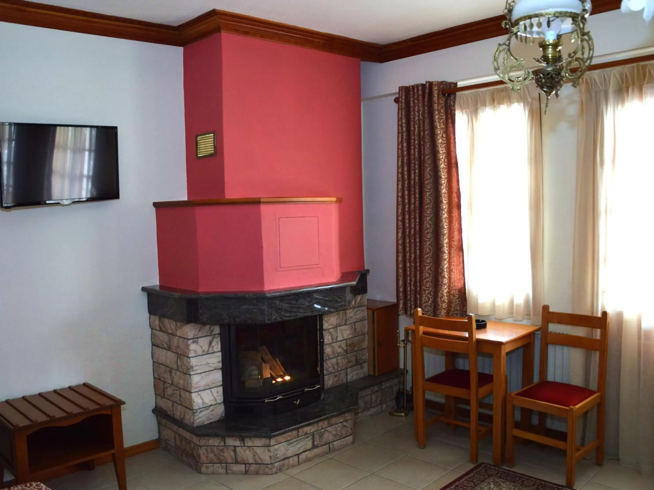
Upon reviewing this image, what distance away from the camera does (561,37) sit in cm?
185

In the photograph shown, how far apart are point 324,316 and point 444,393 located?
0.94 metres

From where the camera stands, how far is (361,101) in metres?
4.56

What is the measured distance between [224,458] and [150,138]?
6.56 ft

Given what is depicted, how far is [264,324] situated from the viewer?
138 inches

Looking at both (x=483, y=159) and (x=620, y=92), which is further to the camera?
(x=483, y=159)

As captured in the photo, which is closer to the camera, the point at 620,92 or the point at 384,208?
the point at 620,92

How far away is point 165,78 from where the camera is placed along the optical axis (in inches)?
147

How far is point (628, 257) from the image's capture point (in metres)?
3.27

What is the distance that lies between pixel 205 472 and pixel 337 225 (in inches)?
66.3

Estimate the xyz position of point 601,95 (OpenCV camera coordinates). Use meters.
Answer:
(1.53, -0.84, 3.29)

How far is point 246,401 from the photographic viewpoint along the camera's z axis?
358cm

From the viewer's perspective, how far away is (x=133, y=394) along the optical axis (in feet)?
12.1

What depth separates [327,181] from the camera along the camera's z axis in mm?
4160

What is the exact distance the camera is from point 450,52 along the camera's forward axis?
398cm

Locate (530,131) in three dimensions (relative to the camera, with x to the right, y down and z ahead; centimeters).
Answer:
(124, -69, 358)

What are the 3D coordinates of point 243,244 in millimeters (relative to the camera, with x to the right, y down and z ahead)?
(-486, -3, 3406)

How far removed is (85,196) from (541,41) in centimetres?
255

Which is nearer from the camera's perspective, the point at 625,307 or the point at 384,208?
the point at 625,307

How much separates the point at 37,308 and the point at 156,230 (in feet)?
2.76

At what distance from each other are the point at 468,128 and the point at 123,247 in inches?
91.8

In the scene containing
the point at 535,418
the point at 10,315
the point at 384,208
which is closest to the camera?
the point at 10,315

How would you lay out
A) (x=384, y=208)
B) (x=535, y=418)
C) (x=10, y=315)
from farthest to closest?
(x=384, y=208) > (x=535, y=418) > (x=10, y=315)
